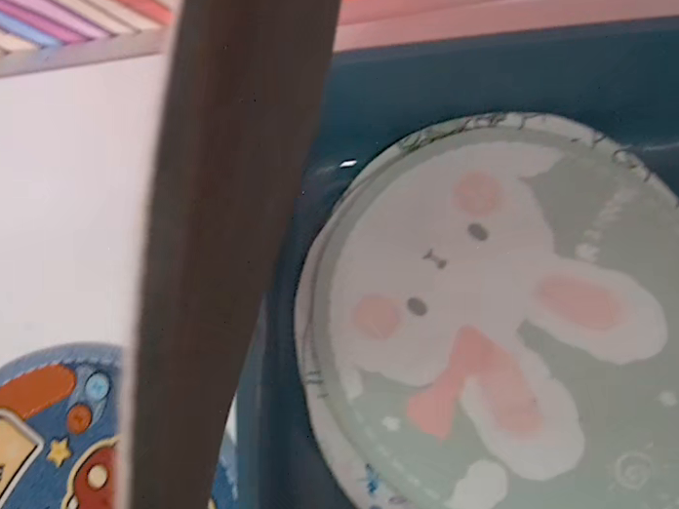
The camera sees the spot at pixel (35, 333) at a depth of 338 mm.
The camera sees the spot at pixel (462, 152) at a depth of 358 mm.
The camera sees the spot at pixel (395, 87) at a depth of 333 mm.
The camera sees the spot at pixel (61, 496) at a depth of 305 mm.
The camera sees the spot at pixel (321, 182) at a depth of 367 mm.
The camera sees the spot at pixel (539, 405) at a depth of 322 mm.
